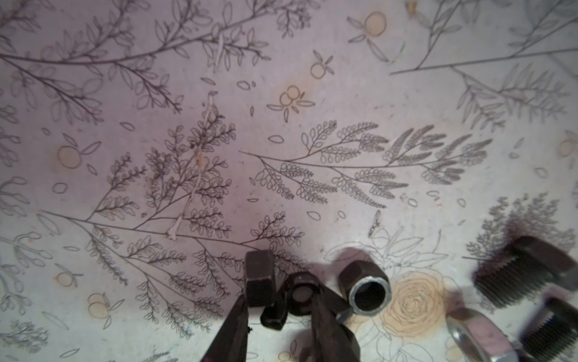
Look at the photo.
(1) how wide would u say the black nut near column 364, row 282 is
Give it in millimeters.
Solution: 21
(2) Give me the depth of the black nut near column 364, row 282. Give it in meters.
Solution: 0.092
